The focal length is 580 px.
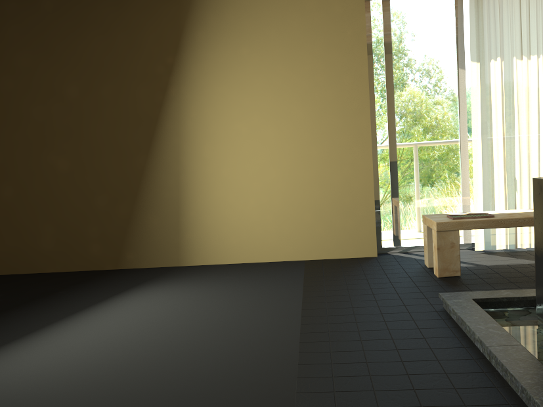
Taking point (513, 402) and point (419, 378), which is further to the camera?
point (419, 378)

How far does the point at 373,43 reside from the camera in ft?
16.9

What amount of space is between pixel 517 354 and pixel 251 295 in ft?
6.48

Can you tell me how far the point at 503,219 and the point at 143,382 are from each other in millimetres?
2777

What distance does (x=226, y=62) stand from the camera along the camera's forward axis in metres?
5.09

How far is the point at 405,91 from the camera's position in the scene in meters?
5.17

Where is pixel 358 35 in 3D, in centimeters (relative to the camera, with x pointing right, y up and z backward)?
(74, 143, -499)

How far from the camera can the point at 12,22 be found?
5.19m

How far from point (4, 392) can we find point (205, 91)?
324 cm

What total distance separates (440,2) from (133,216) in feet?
10.8

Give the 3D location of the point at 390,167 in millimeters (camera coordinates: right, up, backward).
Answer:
(1064, 327, -5238)

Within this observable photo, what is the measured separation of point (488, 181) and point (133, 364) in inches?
138

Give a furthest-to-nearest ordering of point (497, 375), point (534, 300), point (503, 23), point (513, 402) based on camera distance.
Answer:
1. point (503, 23)
2. point (534, 300)
3. point (497, 375)
4. point (513, 402)

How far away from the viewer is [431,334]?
9.63 ft

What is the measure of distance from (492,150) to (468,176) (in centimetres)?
34

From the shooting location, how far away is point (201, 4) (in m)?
5.06

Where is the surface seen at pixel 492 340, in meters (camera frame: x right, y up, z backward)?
(0.96, -0.60, -2.55)

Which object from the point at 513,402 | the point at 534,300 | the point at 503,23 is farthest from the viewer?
the point at 503,23

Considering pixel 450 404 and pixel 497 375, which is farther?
pixel 497 375

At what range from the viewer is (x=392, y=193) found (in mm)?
5254

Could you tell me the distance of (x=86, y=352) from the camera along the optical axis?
297 cm

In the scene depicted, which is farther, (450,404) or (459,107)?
(459,107)

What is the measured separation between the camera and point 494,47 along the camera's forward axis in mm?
4886
